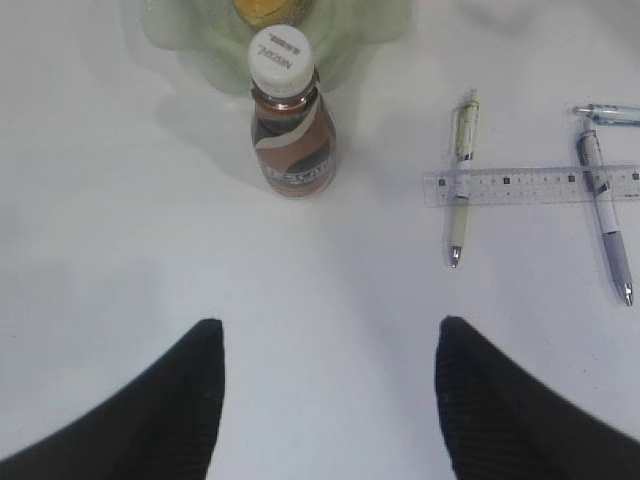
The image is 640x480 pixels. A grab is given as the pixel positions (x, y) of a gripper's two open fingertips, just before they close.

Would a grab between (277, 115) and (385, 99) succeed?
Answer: No

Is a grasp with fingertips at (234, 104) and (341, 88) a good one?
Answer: Yes

